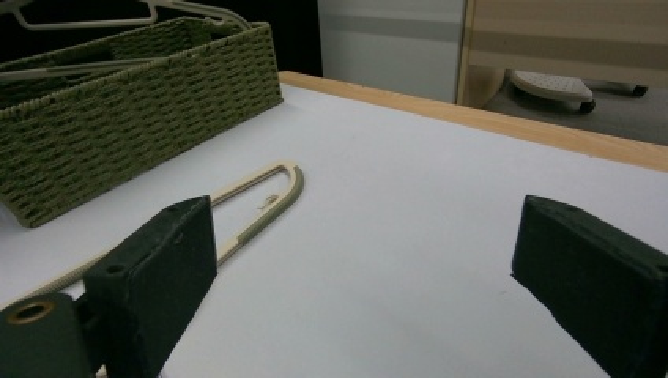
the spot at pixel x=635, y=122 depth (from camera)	58 in
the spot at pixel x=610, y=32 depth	42 in
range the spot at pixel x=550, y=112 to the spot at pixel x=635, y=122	13 in
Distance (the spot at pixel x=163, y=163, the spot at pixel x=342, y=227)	11 in
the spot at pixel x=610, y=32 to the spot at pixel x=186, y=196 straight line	53 in
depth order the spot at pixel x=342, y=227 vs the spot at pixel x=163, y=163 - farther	The spot at pixel x=163, y=163
